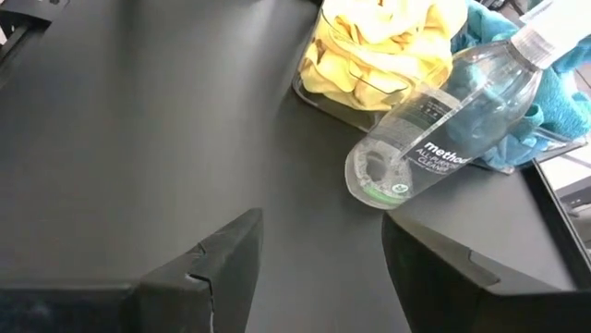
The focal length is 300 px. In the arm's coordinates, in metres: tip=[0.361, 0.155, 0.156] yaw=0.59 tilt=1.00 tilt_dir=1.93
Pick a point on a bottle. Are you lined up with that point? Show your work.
Bottle: pixel (454, 118)
Spot straight below the gripper: (240, 302)
Offset right in the image ≈ 0.134 m
Offset up in the image ≈ 0.122 m
Image right, in the arm's axes = (cos(yaw), sin(yaw)) = (cos(0.59), sin(0.59)) = (0.831, 0.556)
Image up, in the arm's axes = (-sin(yaw), cos(yaw)) = (-0.556, 0.831)
Move = offset right · image right + offset up · image up = 0.134 · (0.831, 0.556) + 0.122 · (-0.556, 0.831) = (0.044, 0.176) m
Goal = tip + move = (0.361, 0.155) + (0.044, 0.176) = (0.405, 0.331) m
Distance to move = √(0.044² + 0.176²) = 0.181 m
Lined up (within 0.02 m)? 0.181 ≥ 0.02, so no
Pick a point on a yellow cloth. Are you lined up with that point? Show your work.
Yellow cloth: pixel (379, 50)
Spot straight below the gripper: (240, 302)
Offset right in the image ≈ 0.116 m
Offset up in the image ≈ 0.264 m
Image right, in the arm's axes = (cos(yaw), sin(yaw)) = (cos(0.59), sin(0.59)) = (0.831, 0.556)
Image up, in the arm's axes = (-sin(yaw), cos(yaw)) = (-0.556, 0.831)
Move = offset right · image right + offset up · image up = 0.116 · (0.831, 0.556) + 0.264 · (-0.556, 0.831) = (-0.050, 0.284) m
Goal = tip + move = (0.361, 0.155) + (-0.050, 0.284) = (0.311, 0.439) m
Distance to move = √((-0.050)² + 0.284²) = 0.288 m
Lined up (within 0.02 m)? 0.288 ≥ 0.02, so no
